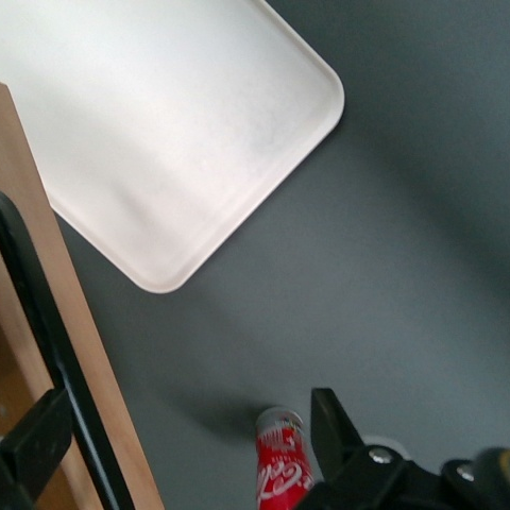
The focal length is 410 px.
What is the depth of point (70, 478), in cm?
17.7
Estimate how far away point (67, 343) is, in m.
0.154
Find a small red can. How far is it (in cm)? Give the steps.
Position in the image: (284, 470)
Edge pixels: (258, 458), (307, 458)
Size in the image = 307 - 258 = 49 px
True size ≈ 4.5 cm
Distance from the camera = focal length · true size / size in the image = 410 · 4.5 / 49 = 37.7 cm
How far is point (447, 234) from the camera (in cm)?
38.3
